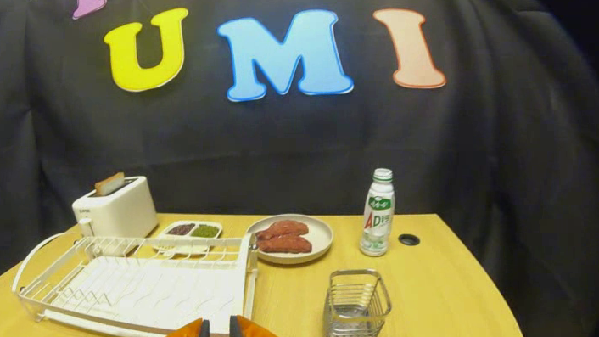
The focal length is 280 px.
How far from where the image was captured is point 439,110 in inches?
28.24

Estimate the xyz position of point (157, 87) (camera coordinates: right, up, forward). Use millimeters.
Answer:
(-392, 288, 709)

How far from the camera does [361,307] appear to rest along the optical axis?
352mm

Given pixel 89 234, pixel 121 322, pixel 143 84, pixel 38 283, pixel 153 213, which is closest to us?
pixel 121 322

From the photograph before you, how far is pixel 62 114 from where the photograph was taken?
699 mm

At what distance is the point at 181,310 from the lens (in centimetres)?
34.5

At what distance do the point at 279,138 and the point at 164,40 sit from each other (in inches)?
19.10

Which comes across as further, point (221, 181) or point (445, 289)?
point (221, 181)

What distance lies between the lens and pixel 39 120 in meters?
0.680

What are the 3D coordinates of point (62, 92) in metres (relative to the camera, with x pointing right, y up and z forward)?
(-0.785, 0.361, 0.681)

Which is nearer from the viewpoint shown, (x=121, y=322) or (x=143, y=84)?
(x=121, y=322)

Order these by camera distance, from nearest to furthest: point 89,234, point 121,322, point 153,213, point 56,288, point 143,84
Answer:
1. point 121,322
2. point 56,288
3. point 89,234
4. point 153,213
5. point 143,84

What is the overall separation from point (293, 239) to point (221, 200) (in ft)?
1.001

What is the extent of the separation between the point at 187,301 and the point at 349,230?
426 millimetres

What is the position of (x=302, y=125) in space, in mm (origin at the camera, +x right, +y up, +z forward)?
(12, 132, 738)

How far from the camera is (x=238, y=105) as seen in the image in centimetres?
72.7

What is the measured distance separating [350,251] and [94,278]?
21.16 inches

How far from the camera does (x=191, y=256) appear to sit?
0.517 m

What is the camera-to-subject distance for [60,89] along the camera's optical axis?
67.9 cm

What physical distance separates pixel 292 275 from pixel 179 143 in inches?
20.84

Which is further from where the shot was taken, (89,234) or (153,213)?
(153,213)

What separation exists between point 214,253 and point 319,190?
36.2 cm

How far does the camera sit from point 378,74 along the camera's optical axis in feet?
2.314
